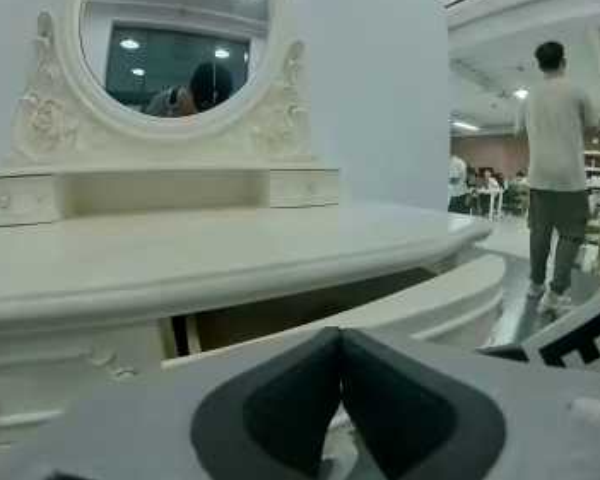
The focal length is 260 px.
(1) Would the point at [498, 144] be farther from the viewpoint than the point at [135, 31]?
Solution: Yes.
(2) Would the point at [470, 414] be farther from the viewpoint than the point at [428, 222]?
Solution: No.
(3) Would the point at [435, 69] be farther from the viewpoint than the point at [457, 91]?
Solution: No.
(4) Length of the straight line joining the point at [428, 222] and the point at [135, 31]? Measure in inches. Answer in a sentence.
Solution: They're about 28.7 inches apart.
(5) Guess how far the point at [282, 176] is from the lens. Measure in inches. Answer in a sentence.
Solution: It's 19.8 inches away.
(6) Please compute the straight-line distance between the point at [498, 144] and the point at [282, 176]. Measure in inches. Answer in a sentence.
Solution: It comes to 216.2 inches.
